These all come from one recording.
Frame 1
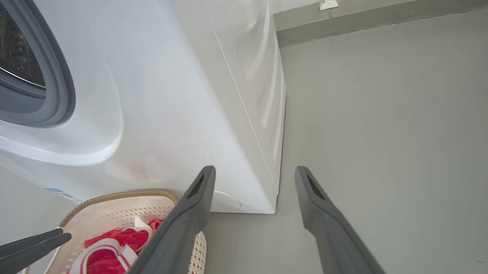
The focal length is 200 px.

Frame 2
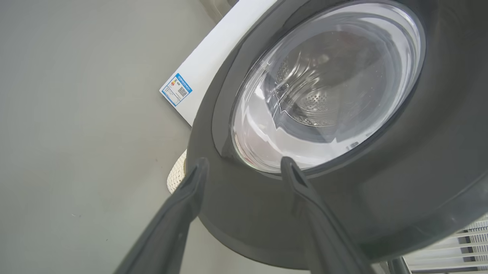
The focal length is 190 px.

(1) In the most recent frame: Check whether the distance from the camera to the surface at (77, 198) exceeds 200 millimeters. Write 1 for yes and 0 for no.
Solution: 1
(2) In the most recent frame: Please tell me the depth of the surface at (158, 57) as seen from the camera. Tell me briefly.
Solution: I'd say 761 millimeters.
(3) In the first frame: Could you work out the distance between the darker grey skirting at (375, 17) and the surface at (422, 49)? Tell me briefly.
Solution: My estimate is 243 millimeters.
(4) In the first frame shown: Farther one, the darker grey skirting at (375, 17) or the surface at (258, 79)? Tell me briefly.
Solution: I think the darker grey skirting at (375, 17).
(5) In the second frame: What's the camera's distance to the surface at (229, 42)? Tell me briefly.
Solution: Looks like 475 millimeters.
